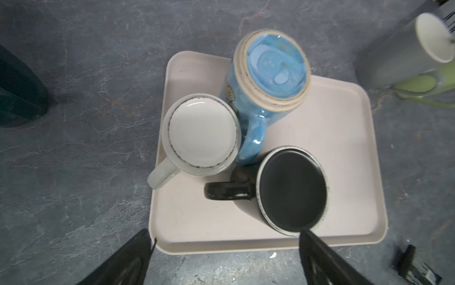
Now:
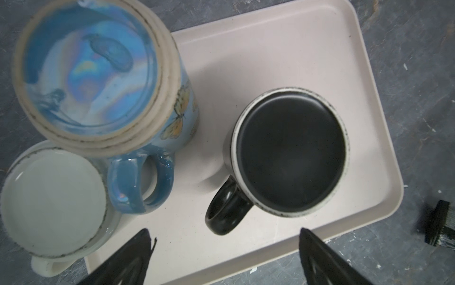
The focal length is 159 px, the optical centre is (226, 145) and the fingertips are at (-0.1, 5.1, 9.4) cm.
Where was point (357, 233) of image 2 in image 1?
[351, 252]
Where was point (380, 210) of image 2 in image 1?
[370, 238]
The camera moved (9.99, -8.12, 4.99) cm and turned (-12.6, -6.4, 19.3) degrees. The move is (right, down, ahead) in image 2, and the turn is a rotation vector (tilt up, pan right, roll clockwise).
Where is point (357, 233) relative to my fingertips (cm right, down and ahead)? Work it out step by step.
In image 1: (351, 252)
Lens distortion: small
With the camera's turn undone = (351, 252) rotated by (12.6, 6.4, -19.3) degrees = (393, 167)
Shift in y = 167 − 233 = -66 px
Pixels from centre = 167 − 145 = 22 px
Depth = (focal length × move down − pixels from centre × move ahead) ÷ shift = (159 × (-8.12) − 22 × 4.99) ÷ (-66) = (-1291.08 − 109.78) ÷ (-66) = -1400.86 ÷ (-66) = 21.2 cm
Right of the camera ≈ 17.5 cm
Down from the camera ≈ 11.0 cm
From the fingertips = (right, down, depth) − fingertips = (17.5, 11.0, 21.2) − (-0.1, 5.1, 9.4) = (17.6, 5.9, 11.8) cm
Is that point where the fingertips would close? no
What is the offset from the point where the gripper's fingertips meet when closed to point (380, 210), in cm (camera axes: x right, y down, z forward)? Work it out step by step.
In image 1: (370, 238)
Lens distortion: small
With the camera's turn undone = (370, 238) rotated by (12.6, 6.4, -19.3) degrees = (413, 148)
Shift in y = 148 − 210 = -62 px
Pixels from centre = 148 − 145 = 3 px
Depth = (focal length × move down − pixels from centre × move ahead) ÷ shift = (159 × (-8.12) − 3 × 4.99) ÷ (-62) = (-1291.08 − 14.97) ÷ (-62) = -1306.05 ÷ (-62) = 21.1 cm
Right of the camera ≈ 20.6 cm
Down from the camera ≈ 8.1 cm
From the fingertips = (right, down, depth) − fingertips = (20.6, 8.1, 21.1) − (-0.1, 5.1, 9.4) = (20.7, 3.0, 11.7) cm
Is that point where the fingertips would close? no
